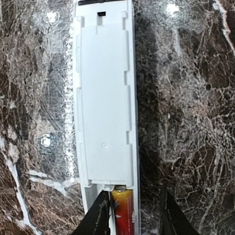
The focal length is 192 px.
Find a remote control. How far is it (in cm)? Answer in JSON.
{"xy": [104, 95], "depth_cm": 8.4}
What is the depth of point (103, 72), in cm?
8.3
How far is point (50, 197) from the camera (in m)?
0.113
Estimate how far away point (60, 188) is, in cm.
11.2
